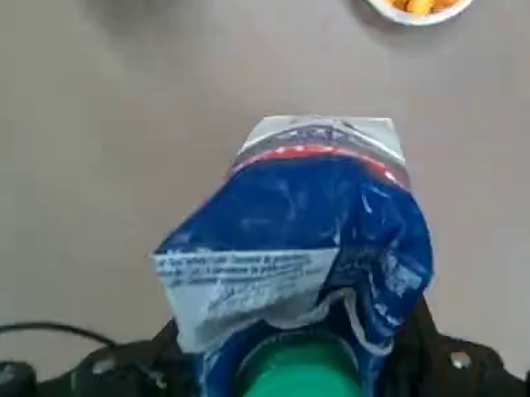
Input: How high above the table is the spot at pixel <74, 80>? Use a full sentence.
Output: Measured up from the table, the spot at pixel <74, 80> is at 0.0 centimeters.
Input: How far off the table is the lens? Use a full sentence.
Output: The camera is 50.8 centimeters above the table.
